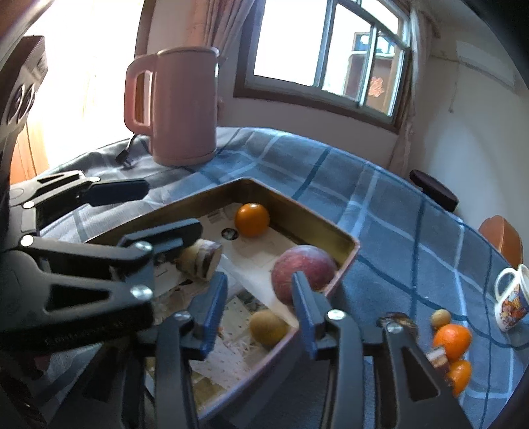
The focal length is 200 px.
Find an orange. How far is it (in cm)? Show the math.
Location: (252, 218)
Opposite edges: (234, 220), (269, 220)
Size in pixels = 269 - 234 = 35 px
Real size ≈ 3.6 cm
Distance = focal length · real size / size in pixels = 200 · 3.6 / 35 = 20.6 cm
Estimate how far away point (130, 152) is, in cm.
35.0
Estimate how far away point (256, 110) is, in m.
1.052
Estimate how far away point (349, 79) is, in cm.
122.0
